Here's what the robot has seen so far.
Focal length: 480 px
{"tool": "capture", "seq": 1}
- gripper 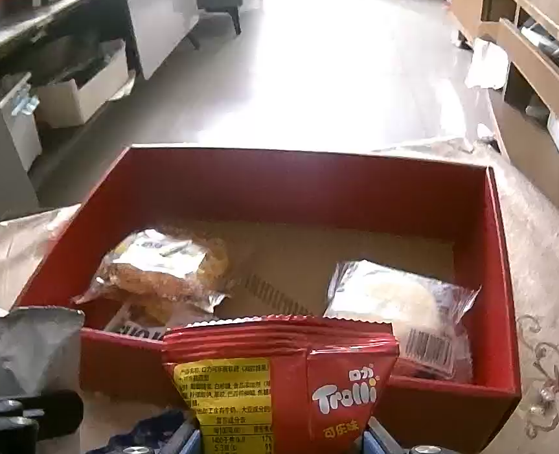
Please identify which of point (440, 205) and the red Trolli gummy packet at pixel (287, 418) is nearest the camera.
The red Trolli gummy packet at pixel (287, 418) is the nearer one.
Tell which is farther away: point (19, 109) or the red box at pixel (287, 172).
Point (19, 109) is farther.
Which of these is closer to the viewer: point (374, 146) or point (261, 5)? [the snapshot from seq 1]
Looks like point (374, 146).
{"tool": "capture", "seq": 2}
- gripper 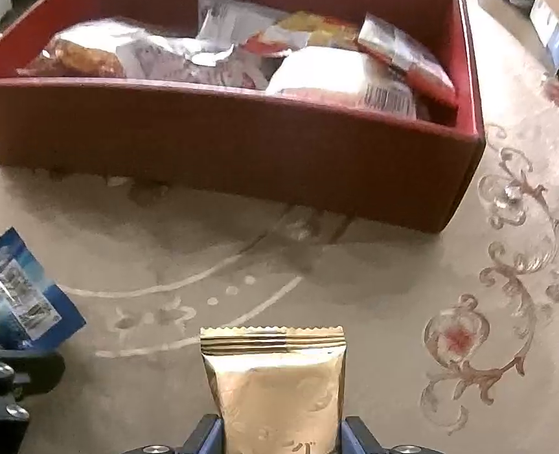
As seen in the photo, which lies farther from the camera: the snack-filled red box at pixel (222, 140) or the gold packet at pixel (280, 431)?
The snack-filled red box lies farther out.
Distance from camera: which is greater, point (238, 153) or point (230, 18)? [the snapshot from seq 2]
It's point (230, 18).
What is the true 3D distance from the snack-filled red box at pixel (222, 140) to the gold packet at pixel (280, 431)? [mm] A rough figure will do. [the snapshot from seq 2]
My estimate is 142 mm.
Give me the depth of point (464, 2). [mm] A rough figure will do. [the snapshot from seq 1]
That's 1339 mm.
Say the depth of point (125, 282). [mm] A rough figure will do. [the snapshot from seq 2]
About 227 mm from the camera.
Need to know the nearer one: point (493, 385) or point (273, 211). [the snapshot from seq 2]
I'd say point (493, 385).
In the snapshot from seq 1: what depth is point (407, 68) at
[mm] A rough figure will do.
I'd estimate 1405 mm.
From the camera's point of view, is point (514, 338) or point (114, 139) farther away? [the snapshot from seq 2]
Point (114, 139), by depth.
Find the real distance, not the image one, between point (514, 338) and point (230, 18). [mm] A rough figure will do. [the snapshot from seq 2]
It comes to 263 mm.
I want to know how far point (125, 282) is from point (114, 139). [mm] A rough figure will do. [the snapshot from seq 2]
My estimate is 76 mm.
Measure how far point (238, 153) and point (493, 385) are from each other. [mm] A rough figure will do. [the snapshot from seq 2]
Looks like 162 mm.
